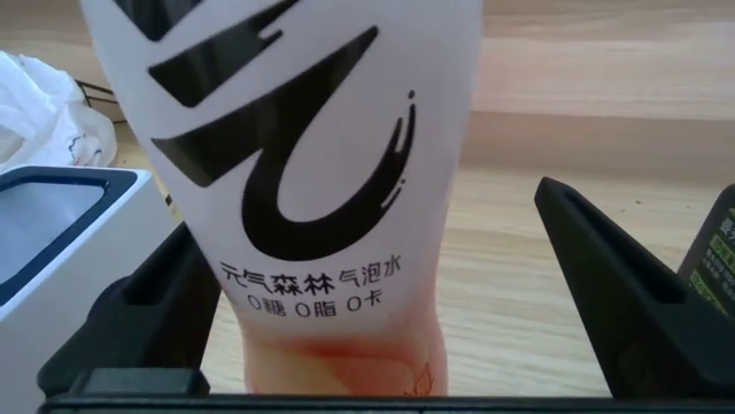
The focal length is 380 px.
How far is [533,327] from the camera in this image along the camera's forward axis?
0.604 ft

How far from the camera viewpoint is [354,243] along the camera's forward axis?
0.061 metres

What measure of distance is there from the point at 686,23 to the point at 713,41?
2.9 cm

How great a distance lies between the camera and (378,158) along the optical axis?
0.173ft

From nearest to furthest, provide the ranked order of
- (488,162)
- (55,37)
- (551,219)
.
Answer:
(551,219) < (488,162) < (55,37)

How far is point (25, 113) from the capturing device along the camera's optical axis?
0.369 meters

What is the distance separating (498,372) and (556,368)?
0.026 m

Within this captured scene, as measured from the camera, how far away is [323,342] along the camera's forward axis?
0.077 meters

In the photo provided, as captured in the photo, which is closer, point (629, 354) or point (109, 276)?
point (629, 354)

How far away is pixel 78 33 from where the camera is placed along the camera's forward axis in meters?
0.512

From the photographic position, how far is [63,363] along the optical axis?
0.207 ft

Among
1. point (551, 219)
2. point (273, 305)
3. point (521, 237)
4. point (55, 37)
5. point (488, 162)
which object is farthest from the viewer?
point (55, 37)

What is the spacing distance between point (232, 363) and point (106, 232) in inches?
3.31

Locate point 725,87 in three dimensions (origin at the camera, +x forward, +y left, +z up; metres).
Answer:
(0.329, -0.320, 0.107)

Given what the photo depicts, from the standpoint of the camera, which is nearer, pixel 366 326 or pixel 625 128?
pixel 366 326

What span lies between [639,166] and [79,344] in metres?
0.356

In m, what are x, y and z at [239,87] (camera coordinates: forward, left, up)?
(0.045, 0.015, 0.014)

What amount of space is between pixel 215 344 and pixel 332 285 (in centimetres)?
15.0

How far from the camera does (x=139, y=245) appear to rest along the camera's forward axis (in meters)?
0.188

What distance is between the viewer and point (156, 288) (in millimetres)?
81

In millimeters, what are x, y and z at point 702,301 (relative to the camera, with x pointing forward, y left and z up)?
(74, -67, -18)

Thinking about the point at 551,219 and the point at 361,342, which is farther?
the point at 551,219

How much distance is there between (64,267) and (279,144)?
156mm
